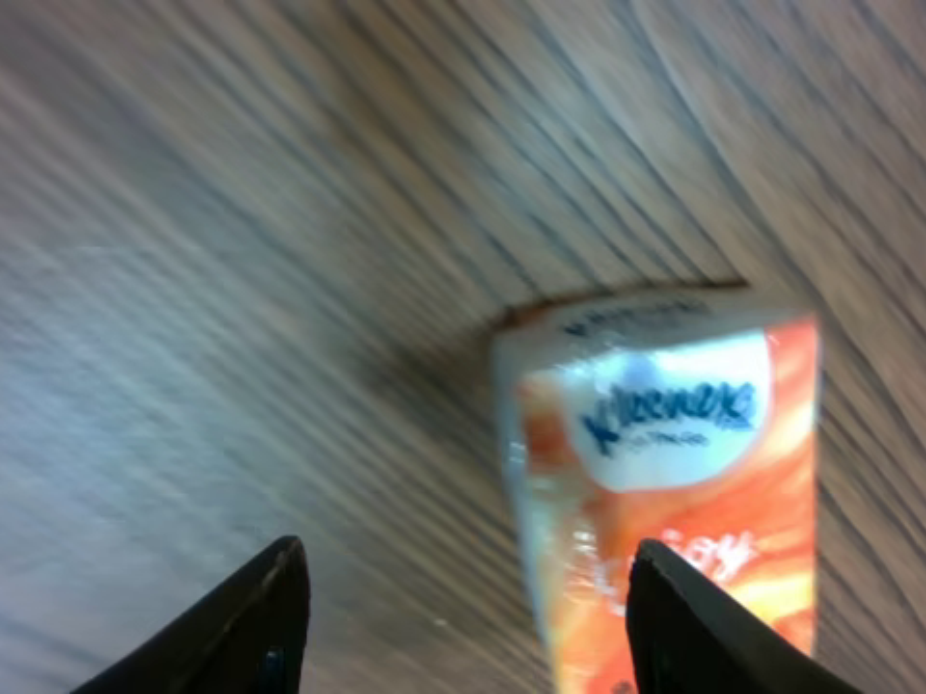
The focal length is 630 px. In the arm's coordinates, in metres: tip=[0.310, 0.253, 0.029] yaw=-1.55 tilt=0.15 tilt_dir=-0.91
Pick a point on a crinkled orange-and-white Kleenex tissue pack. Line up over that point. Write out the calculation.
Crinkled orange-and-white Kleenex tissue pack: at (656, 382)
Spot straight below the gripper: (445, 460)
Offset right in the image ~ 0.031 m
Offset up in the image ~ 0.026 m
Image right, in the arm's axes = (cos(yaw), sin(yaw)) = (cos(-1.55), sin(-1.55)) = (0.021, -1.000)
Image up, in the arm's axes = (-sin(yaw), cos(yaw)) = (1.000, 0.021)
Move = offset right * image right + offset up * image up = 0.031 * (0.021, -1.000) + 0.026 * (1.000, 0.021) = (0.027, -0.030) m
New position = tip + move = (0.310, 0.253) + (0.027, -0.030) = (0.337, 0.223) m
Length of the move = sqrt(0.027**2 + (-0.030)**2) = 0.040 m
Lined up before the move (within 0.02 m)? 0.040 >= 0.02, so no
